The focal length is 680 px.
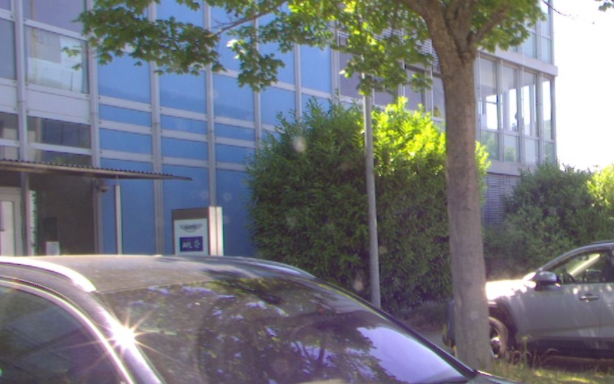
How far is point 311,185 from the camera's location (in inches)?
469

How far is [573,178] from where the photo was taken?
1812 cm

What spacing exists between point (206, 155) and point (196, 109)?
880mm

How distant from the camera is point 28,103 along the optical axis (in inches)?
470

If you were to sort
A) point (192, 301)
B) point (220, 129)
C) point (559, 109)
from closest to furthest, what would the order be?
point (192, 301), point (220, 129), point (559, 109)

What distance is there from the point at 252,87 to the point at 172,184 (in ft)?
22.7

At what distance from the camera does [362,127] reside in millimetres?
11729

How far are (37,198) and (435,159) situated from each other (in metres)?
7.29

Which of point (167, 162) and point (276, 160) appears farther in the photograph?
point (167, 162)

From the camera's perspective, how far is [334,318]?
2.73 meters

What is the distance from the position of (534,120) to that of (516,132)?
3.15m

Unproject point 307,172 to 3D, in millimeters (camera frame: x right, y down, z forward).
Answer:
(42, -319, 12270)

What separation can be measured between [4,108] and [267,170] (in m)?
4.04

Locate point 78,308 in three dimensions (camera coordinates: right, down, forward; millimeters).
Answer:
(-718, 366, 2389)

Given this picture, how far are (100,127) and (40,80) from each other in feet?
3.70

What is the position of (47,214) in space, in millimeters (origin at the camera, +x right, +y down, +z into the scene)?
(-4506, 425, 13522)

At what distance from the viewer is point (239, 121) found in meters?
15.0

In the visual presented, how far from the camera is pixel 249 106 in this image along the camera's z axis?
15255 mm

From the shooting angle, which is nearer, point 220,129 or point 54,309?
point 54,309

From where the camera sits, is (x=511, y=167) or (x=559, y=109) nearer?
(x=511, y=167)

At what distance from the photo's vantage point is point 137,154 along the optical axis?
13.3 metres

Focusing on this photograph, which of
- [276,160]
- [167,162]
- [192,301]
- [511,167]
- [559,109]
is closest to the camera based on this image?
[192,301]

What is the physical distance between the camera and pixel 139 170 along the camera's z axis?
37.2ft
